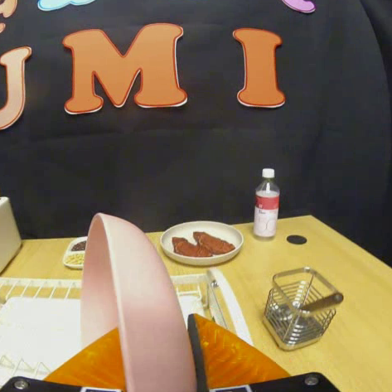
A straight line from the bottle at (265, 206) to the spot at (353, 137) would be 47.0 cm long.
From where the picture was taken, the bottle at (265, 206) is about 64.6 cm away.
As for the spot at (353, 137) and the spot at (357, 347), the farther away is the spot at (353, 137).
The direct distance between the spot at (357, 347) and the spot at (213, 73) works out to 79.6 cm.
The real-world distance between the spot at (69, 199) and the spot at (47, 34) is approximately 61.2 cm.
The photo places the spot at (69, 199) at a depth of 74.8 cm.
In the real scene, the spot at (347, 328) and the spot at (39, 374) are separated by 43.2 cm, point to point.
